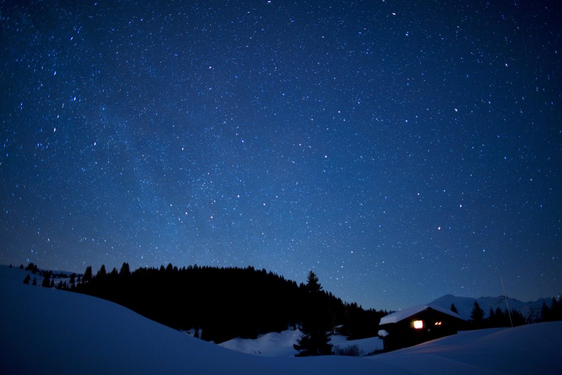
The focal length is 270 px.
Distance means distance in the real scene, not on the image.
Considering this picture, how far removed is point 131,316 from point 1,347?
266cm

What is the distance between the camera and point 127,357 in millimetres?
4301

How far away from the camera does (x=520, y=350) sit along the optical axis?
10867mm

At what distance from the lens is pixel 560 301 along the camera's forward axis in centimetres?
4438

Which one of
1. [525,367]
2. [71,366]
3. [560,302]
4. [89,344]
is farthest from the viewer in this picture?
[560,302]

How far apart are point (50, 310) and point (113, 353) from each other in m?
1.70

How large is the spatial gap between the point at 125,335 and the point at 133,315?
49.5 inches

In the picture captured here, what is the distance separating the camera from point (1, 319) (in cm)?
413

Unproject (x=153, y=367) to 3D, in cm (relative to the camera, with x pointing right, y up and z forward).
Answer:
(-203, -287, 423)

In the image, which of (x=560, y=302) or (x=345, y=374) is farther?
(x=560, y=302)

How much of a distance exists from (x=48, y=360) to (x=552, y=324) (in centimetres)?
2037

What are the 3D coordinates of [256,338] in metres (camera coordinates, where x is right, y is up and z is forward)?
(-6.32, -39.07, 68.62)

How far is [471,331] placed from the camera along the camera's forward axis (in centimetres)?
2483

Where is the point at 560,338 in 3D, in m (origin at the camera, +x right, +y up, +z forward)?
(12.03, -6.49, 11.41)

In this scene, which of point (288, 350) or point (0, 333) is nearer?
point (0, 333)

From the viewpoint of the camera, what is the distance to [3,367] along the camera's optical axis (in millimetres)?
3242

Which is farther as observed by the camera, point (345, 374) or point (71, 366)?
point (345, 374)

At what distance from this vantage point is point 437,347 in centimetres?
1545

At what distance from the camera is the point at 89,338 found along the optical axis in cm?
445

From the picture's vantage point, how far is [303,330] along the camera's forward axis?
33.3 m

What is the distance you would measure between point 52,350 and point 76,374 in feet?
2.31

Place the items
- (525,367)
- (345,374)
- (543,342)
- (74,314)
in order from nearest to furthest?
(74,314) < (345,374) < (525,367) < (543,342)

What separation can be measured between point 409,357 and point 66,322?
368 inches
